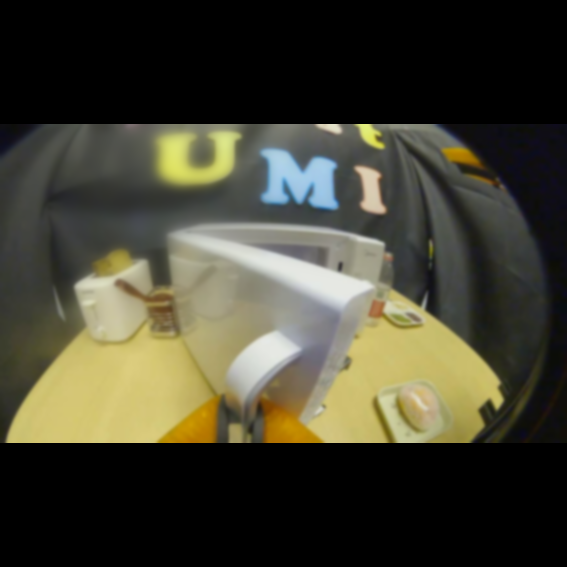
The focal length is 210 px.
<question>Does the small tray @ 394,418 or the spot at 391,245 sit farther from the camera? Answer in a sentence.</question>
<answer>The spot at 391,245 is further.</answer>
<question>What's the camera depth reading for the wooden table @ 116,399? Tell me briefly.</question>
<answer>Roughly 0.208 metres.</answer>
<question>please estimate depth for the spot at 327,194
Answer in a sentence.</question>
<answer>I'd say 0.891 metres.</answer>
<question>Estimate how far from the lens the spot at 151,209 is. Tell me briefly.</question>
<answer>0.633 metres.</answer>
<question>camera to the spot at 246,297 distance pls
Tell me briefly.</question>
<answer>Roughly 0.136 metres.</answer>
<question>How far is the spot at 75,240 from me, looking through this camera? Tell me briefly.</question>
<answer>About 0.489 metres from the camera.</answer>
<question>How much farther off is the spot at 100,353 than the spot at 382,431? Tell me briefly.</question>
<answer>About 0.081 metres.</answer>
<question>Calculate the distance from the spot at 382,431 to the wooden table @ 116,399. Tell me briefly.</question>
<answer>Close to 0.462 metres.</answer>
